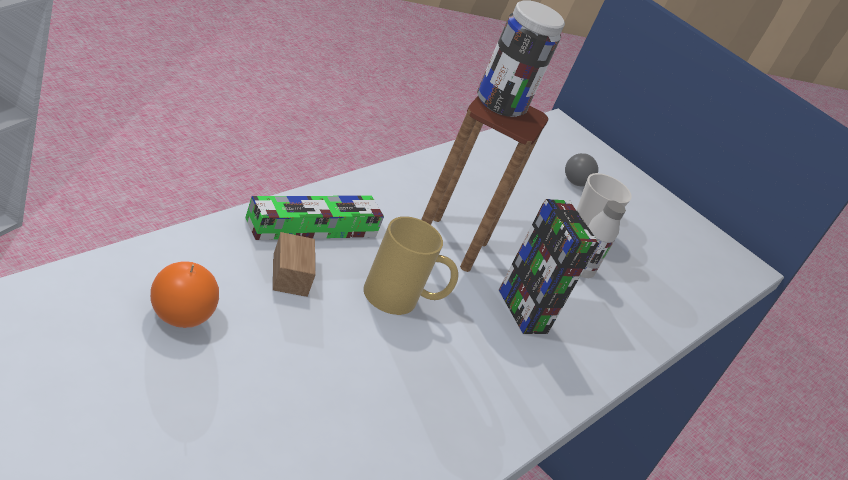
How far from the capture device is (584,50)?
1902 mm

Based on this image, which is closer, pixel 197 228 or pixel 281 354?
pixel 281 354

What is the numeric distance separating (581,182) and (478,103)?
42.9 centimetres

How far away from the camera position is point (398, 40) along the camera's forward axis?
3659 millimetres

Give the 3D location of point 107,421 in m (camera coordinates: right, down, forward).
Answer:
(-0.326, 0.187, 1.052)

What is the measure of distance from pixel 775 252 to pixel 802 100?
10.44 inches

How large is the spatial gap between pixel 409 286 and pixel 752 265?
0.734 metres

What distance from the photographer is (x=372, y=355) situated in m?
1.262

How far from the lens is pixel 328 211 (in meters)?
1.394

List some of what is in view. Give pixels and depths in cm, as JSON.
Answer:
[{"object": "block", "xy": [294, 264], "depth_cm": 128.2}]

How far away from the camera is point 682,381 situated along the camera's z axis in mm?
1952

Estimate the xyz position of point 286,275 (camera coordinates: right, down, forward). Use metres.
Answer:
(-0.172, 0.044, 1.278)

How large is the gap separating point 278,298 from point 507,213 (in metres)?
0.474

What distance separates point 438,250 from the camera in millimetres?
1294

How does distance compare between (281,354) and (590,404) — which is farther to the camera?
(590,404)

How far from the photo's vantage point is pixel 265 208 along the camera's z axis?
1351 millimetres

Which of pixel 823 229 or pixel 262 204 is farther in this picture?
pixel 823 229

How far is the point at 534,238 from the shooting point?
137.6cm
